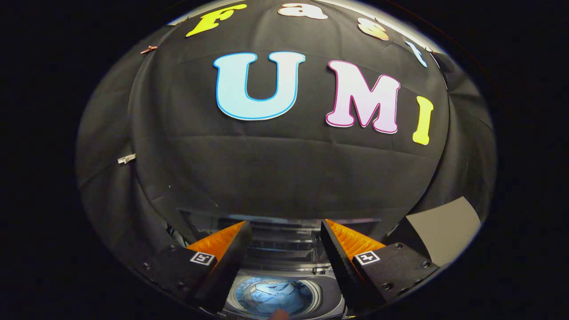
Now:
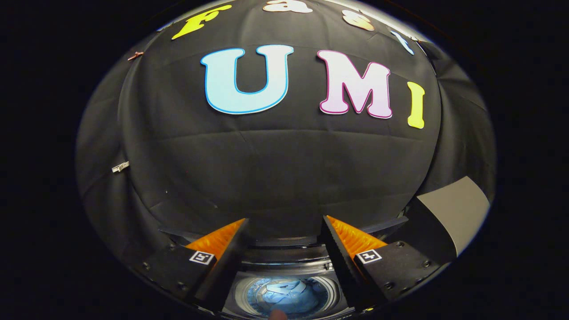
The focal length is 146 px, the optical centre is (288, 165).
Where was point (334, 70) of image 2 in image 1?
[344, 82]
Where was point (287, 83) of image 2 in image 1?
[296, 92]
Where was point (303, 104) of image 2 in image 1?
[310, 114]
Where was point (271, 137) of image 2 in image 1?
[278, 142]
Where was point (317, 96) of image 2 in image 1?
[324, 108]
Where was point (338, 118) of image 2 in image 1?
[342, 131]
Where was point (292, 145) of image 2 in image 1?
[296, 150]
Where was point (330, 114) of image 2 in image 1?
[335, 126]
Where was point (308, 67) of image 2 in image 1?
[318, 77]
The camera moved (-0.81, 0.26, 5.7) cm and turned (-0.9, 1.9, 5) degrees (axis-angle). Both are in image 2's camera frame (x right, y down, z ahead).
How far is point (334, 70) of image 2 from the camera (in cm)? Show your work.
In image 1: (344, 82)
Lens distortion: too large to triangulate
Estimated depth ≈ 39.3 cm
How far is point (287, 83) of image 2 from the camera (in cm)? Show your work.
In image 1: (296, 92)
Lens distortion: too large to triangulate
Estimated depth ≈ 40.4 cm
